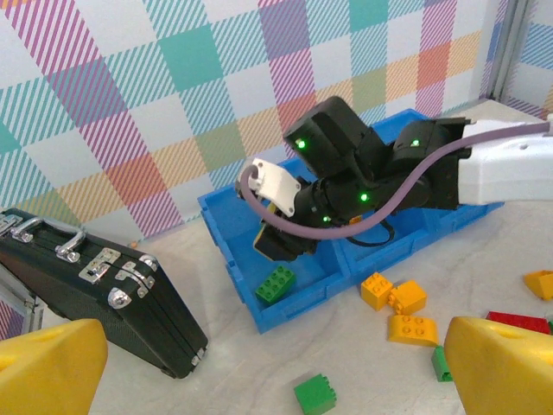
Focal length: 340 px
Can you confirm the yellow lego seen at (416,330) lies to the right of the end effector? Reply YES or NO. YES
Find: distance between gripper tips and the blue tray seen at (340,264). 0.403 m
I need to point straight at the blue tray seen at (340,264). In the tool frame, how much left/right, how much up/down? right: 0.098 m, down: 0.209 m
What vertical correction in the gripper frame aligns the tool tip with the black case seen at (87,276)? down: 0.144 m
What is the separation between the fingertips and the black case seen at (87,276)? 0.323 m
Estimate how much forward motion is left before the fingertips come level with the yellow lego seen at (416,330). 0.261 m
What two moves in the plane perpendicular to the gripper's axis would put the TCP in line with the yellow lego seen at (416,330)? right: 0.190 m, down: 0.267 m
